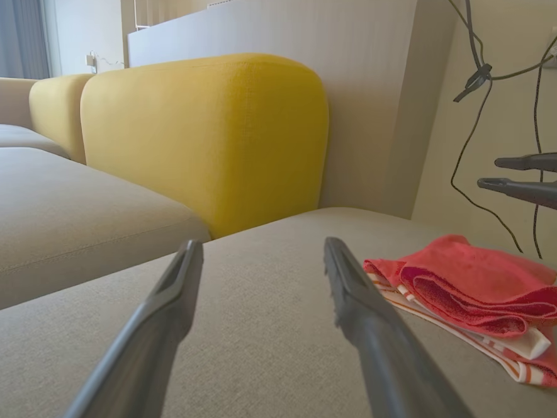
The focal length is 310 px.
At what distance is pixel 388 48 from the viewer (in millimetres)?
708

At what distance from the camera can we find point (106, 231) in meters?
0.520

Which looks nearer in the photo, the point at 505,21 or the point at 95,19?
the point at 505,21

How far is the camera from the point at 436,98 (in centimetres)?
86.1

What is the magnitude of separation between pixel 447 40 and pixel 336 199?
48.8cm

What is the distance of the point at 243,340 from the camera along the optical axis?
0.237 metres

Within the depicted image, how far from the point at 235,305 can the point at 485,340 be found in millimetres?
220

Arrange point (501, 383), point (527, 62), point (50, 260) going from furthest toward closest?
1. point (527, 62)
2. point (50, 260)
3. point (501, 383)

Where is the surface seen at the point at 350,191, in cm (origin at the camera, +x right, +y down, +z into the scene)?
(19.0, -4.5, 82.6)

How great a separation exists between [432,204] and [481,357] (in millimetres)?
744

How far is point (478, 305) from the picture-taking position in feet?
0.893

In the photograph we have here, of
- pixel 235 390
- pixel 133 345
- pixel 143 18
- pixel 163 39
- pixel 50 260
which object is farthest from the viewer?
pixel 143 18

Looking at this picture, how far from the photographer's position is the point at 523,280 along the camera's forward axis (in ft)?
1.026

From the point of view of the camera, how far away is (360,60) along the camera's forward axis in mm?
756

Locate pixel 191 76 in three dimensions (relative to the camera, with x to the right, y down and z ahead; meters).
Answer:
(-0.208, -0.318, 0.738)

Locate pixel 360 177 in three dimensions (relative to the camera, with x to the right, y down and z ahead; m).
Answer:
(0.208, -0.080, 0.802)

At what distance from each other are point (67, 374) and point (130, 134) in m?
0.927

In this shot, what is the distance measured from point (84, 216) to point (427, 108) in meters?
0.847

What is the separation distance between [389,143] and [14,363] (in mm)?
749

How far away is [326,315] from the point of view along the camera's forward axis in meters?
0.277

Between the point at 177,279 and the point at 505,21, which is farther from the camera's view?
the point at 505,21

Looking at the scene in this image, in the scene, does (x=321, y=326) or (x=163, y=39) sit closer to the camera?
(x=321, y=326)

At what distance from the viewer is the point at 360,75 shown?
76.1 centimetres
